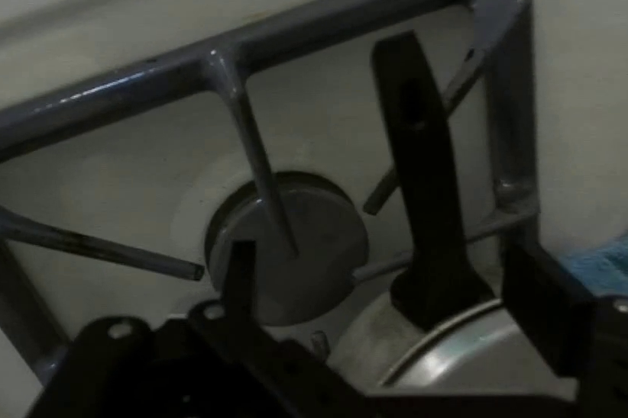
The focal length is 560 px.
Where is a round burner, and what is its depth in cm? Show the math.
Position in the image: (303, 284)
Edges: (227, 198), (348, 294)
Apparent span = √((348 − 227)² + (294 − 198)²) = 154 px
Actual span ≈ 8.2 cm
Distance = focal length × actual span ÷ apparent span = 560 × 8.2 ÷ 154 = 29.8 cm
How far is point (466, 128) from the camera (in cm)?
28.2
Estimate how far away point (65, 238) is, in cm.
21.6
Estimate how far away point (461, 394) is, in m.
0.10
